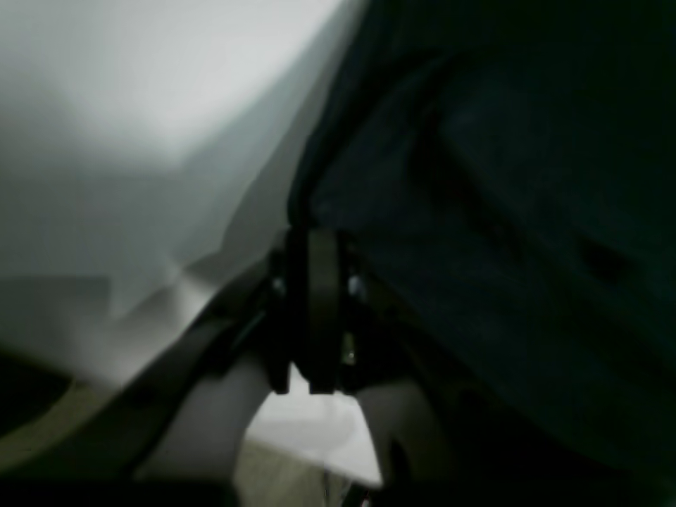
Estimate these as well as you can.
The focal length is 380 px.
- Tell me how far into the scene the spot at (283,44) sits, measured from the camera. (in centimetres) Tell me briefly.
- Relative to the camera, the spot at (283,44) sits at a depth of 15.0 centimetres.
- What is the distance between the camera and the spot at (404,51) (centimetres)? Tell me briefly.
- The distance between the lens and the spot at (404,51) is 15.6 centimetres.
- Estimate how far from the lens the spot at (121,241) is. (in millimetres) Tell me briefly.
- The spot at (121,241) sits 146 millimetres from the camera.
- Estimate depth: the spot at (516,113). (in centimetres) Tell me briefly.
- Relative to the camera, the spot at (516,113) sits at a depth of 17.2 centimetres.
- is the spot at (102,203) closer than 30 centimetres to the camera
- yes
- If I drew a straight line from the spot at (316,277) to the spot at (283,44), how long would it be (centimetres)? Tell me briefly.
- Measured point to point, the spot at (316,277) and the spot at (283,44) are 10.5 centimetres apart.
